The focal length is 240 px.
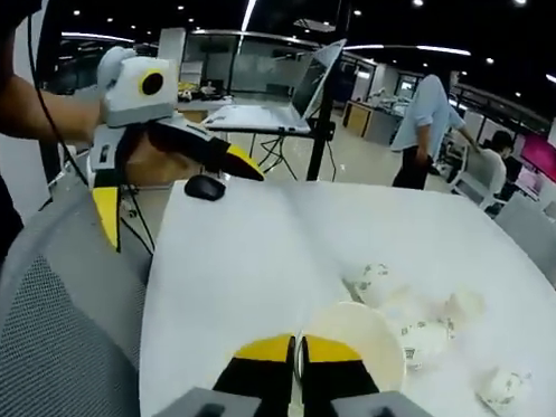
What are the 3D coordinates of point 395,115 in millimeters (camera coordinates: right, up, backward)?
(2598, 2147, -4562)

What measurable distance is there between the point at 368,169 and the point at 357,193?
281.8 cm

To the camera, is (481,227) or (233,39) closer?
(481,227)

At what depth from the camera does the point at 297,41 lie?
5.295 metres

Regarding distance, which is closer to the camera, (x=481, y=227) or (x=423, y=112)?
(x=481, y=227)

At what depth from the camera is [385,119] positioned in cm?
456.1

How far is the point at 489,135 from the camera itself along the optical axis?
370.0 centimetres

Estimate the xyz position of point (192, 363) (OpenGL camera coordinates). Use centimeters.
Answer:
(-10.2, -17.5, -21.5)

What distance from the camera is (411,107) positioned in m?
1.357

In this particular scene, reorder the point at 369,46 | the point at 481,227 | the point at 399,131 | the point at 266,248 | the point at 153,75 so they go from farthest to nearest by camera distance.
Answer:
the point at 369,46 > the point at 399,131 > the point at 481,227 > the point at 266,248 > the point at 153,75

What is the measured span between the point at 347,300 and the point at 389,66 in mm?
6805

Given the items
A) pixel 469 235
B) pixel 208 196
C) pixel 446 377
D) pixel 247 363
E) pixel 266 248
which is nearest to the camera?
pixel 247 363

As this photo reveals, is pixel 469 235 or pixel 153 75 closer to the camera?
pixel 153 75

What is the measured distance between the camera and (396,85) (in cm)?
528.3

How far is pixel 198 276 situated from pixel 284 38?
6879 mm

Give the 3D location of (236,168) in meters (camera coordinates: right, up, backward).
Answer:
(-0.045, 0.044, -0.251)

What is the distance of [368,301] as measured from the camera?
0.294 metres

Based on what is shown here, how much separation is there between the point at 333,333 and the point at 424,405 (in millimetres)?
245

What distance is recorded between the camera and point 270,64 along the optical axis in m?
5.614

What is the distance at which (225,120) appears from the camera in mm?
578

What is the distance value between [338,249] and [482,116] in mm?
6308

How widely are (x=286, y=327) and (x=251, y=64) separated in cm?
679.0

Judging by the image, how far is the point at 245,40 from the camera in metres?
5.268
